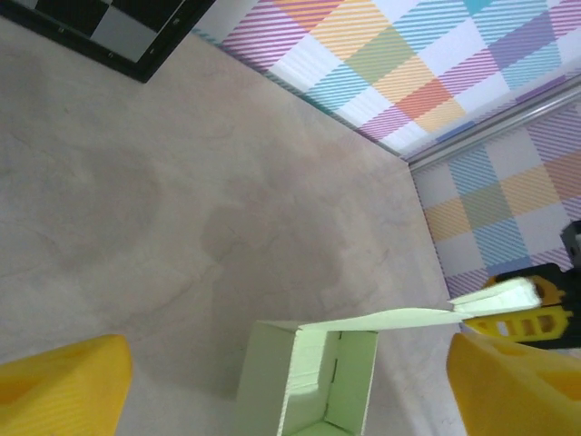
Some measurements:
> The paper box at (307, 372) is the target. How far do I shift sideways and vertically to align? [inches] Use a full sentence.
In the wrist camera view, aligning the jaws with the paper box at (307, 372) takes a move of 0.8 inches to the right and 8.1 inches down.
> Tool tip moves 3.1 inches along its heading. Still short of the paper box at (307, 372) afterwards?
Yes
